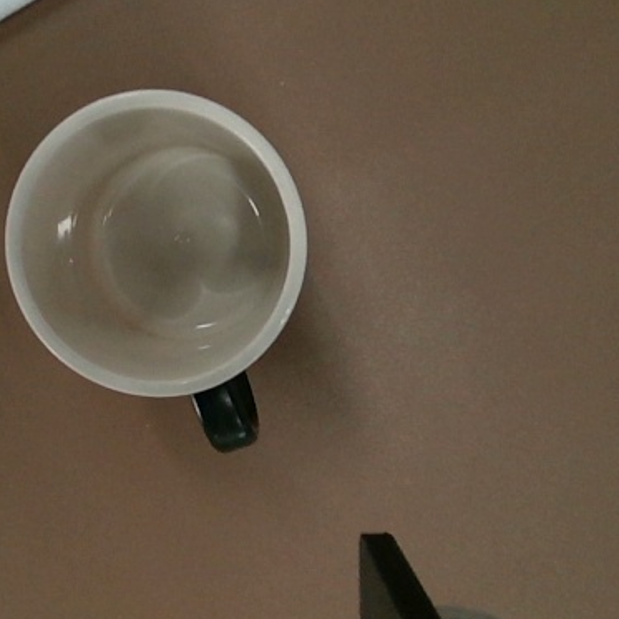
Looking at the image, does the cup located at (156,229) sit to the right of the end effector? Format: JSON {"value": false}
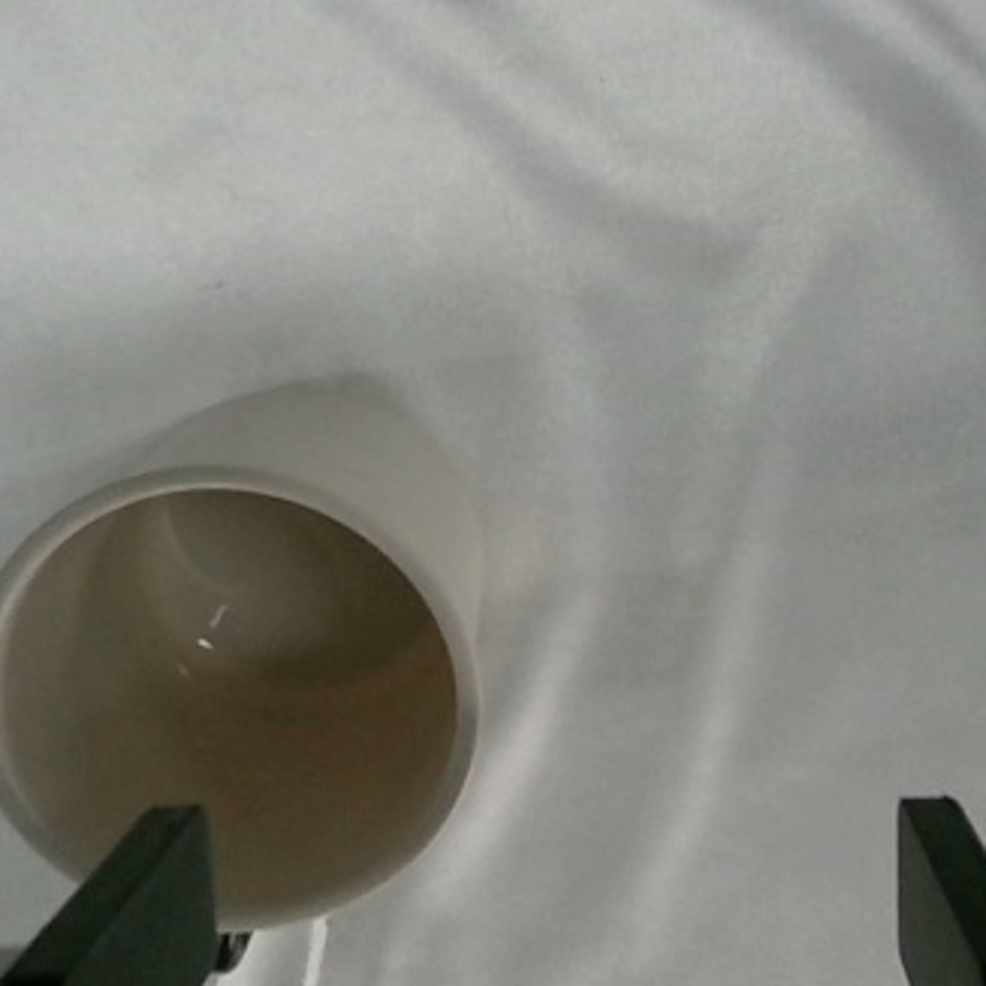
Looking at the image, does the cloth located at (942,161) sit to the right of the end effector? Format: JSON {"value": true}
